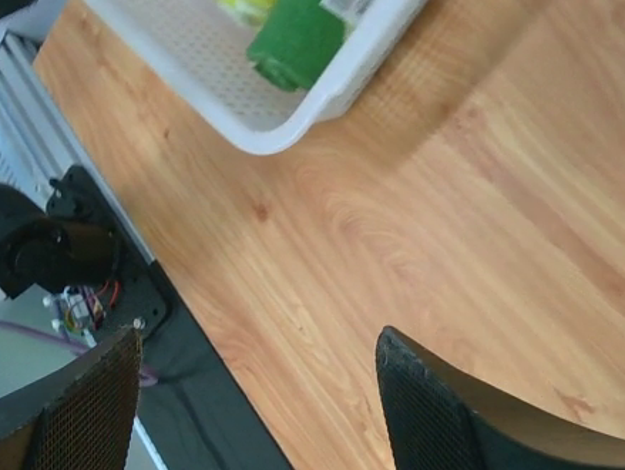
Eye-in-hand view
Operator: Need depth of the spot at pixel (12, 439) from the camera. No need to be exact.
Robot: 0.07 meters
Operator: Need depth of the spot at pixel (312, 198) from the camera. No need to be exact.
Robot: 0.44 meters
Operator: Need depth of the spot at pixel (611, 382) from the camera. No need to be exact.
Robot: 0.33 meters
